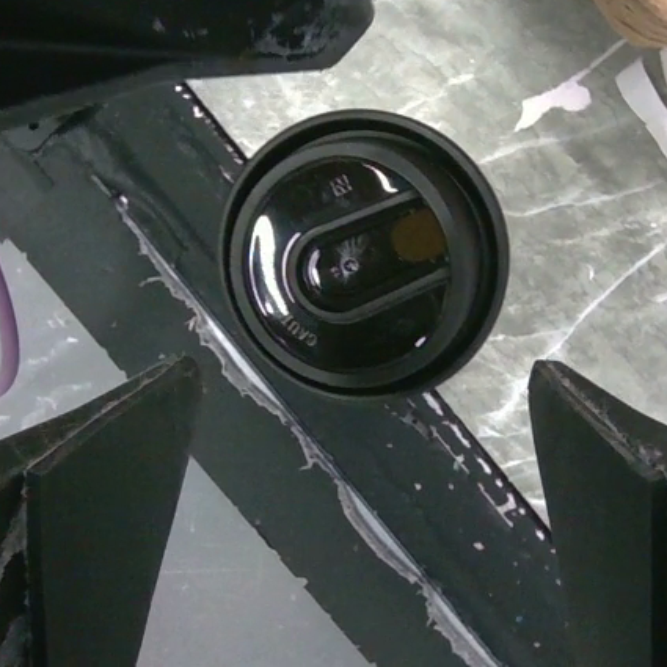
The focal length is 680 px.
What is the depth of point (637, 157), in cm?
29.1
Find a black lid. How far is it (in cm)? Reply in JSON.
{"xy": [366, 231], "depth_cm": 19.5}
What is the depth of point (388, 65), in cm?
30.1
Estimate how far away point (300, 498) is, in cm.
33.6
